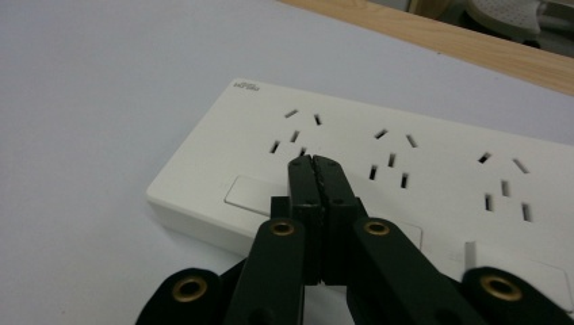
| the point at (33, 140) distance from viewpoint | 176 mm |
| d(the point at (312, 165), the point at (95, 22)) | 289 mm |
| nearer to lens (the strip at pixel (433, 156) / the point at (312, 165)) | the point at (312, 165) |
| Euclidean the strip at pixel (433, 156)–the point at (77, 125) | 204 mm |
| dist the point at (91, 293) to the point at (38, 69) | 199 mm |
